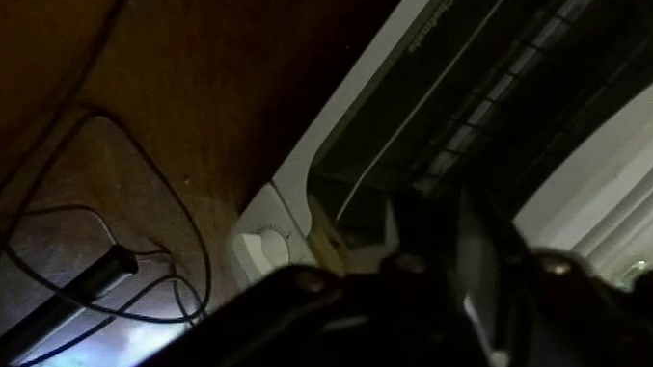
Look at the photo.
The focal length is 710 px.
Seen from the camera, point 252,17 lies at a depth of 0.38 m.
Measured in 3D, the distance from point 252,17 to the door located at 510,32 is 0.16 m.
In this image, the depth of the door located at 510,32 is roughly 0.43 m.
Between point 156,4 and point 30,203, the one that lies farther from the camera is point 30,203.
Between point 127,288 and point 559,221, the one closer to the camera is point 559,221.
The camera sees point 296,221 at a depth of 0.43 m.
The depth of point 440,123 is 0.47 m.
